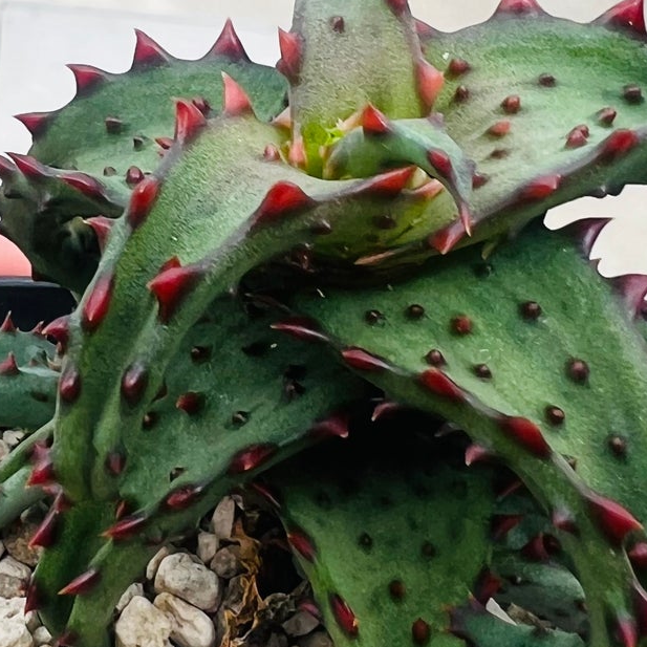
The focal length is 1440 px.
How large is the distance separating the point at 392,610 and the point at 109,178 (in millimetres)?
193

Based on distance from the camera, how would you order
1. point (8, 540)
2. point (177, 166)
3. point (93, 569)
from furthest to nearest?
point (8, 540)
point (93, 569)
point (177, 166)

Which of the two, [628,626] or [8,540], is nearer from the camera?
[628,626]

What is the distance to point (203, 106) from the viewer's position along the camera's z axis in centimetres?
50

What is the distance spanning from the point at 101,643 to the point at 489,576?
0.17 m

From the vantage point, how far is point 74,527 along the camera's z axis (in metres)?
0.51

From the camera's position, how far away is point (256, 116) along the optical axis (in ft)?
1.65

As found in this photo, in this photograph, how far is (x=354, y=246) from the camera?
482 mm

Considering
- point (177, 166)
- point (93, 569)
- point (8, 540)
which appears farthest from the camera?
point (8, 540)

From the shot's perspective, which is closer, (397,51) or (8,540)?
(397,51)

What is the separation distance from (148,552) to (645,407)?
19cm

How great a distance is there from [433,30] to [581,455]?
0.66 feet

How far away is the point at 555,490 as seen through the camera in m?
0.44

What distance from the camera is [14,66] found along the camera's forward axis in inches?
52.2

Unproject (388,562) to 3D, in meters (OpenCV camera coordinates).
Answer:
(0.02, 0.09, 0.52)

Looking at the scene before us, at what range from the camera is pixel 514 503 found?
0.55m

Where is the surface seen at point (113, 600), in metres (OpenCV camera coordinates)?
(-0.08, 0.11, 0.56)

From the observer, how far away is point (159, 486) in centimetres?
49

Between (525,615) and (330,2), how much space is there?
0.29 metres

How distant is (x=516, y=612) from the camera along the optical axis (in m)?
0.65

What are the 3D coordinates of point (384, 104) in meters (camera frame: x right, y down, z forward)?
(0.02, -0.08, 0.50)

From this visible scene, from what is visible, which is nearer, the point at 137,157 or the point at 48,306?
the point at 137,157

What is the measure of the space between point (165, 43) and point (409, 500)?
0.94 meters
